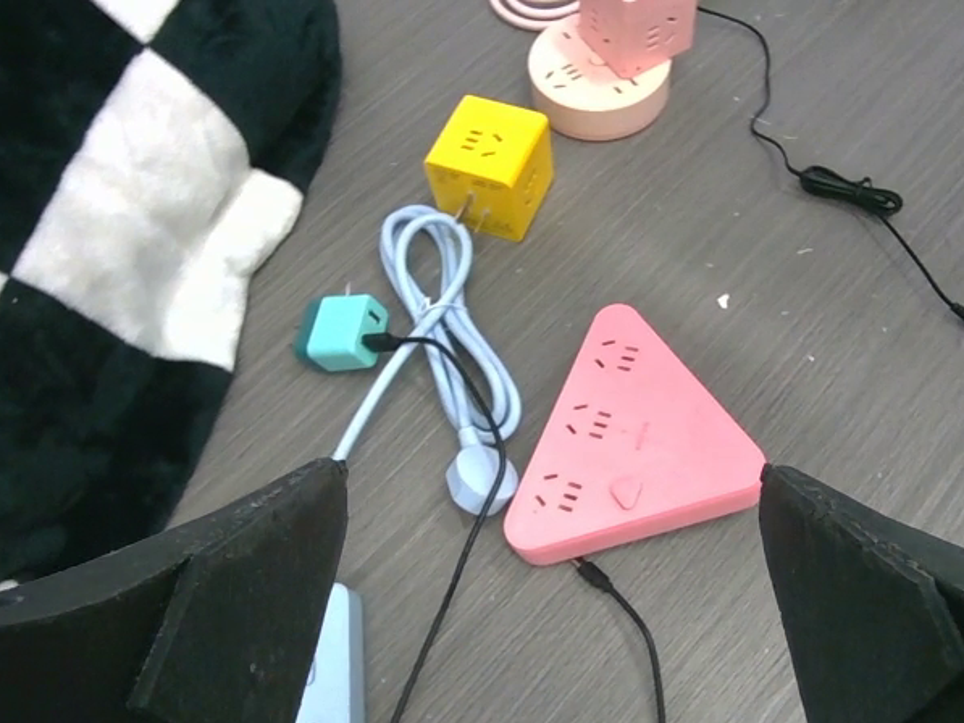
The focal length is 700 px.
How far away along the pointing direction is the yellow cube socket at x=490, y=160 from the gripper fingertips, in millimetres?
approx. 289 mm

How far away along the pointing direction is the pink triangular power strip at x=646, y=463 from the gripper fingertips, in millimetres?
approx. 116 mm

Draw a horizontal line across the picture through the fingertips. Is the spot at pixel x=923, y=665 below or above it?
below

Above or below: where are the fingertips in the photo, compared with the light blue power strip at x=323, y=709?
above

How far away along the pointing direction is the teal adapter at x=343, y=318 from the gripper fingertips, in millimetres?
approx. 211 mm

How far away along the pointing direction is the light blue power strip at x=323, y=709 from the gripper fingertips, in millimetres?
approx. 13 mm

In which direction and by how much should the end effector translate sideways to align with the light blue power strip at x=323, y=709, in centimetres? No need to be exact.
left 11 cm

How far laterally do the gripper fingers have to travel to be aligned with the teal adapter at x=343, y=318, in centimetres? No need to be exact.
left 13 cm

